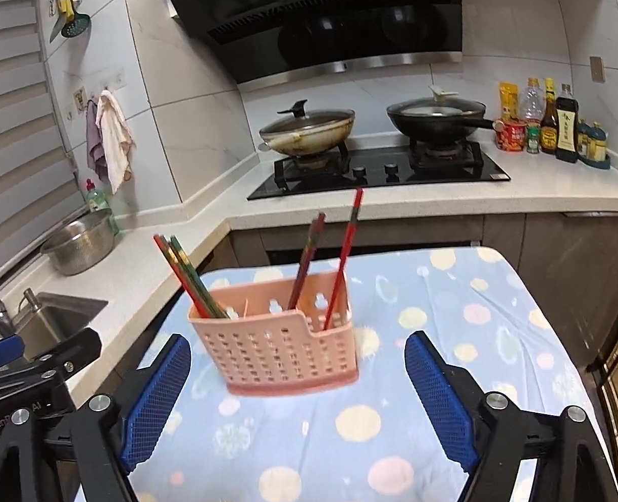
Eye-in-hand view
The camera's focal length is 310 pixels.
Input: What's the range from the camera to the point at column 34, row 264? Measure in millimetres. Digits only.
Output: 727
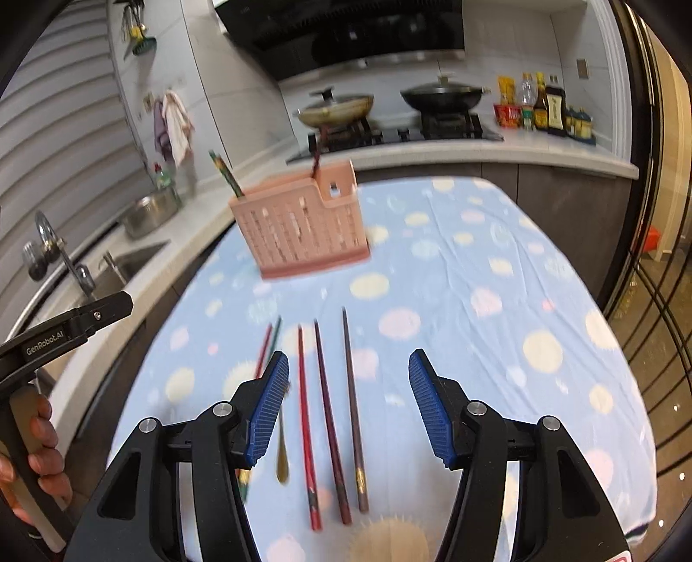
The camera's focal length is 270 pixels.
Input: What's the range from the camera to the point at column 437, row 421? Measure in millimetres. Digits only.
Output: 76
